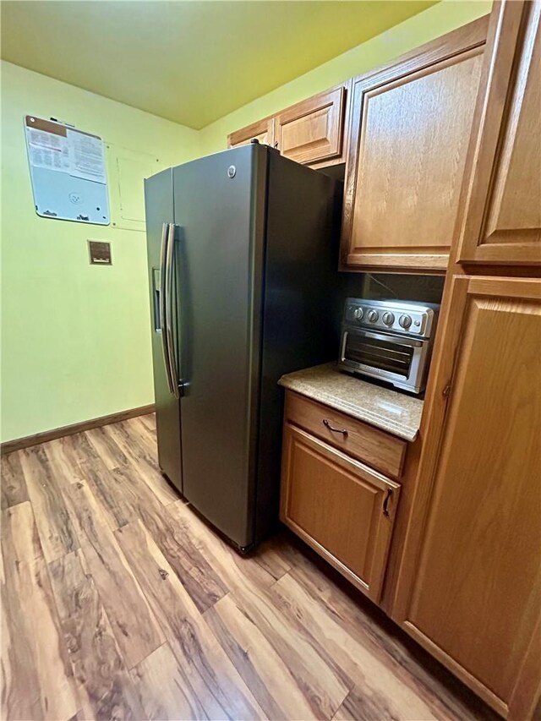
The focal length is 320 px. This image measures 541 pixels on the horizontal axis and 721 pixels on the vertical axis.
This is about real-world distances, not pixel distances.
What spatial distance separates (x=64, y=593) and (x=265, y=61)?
2771 millimetres

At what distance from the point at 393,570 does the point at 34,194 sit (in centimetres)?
284

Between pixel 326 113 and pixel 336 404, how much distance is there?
1243 millimetres

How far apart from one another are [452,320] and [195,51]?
1948 millimetres

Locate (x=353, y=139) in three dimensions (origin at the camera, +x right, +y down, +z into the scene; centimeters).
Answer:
(34, -91, 130)

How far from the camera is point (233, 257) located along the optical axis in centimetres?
122

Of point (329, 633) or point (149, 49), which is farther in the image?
point (149, 49)

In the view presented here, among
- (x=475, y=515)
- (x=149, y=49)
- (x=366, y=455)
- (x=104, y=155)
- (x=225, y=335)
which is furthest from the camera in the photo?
(x=104, y=155)

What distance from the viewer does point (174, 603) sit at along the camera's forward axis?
131 cm

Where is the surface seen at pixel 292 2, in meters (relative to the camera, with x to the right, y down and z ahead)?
(0.09, -1.51, 1.33)

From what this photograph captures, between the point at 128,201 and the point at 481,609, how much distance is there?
118 inches

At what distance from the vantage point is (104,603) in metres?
1.30

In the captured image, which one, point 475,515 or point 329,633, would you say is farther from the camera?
point 329,633

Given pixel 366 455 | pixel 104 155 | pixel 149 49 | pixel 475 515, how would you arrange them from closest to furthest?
1. pixel 475 515
2. pixel 366 455
3. pixel 149 49
4. pixel 104 155

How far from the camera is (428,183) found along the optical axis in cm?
111

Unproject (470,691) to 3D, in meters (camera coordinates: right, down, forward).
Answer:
(0.68, 1.12, 1.07)

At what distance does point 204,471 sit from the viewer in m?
1.63

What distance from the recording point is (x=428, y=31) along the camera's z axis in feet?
4.45

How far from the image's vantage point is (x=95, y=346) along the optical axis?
2512 millimetres

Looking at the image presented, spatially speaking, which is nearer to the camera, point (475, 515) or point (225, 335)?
point (475, 515)

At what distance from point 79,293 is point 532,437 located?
2685 millimetres

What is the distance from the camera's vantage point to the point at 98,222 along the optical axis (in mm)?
2340

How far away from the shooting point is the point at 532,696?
82 centimetres
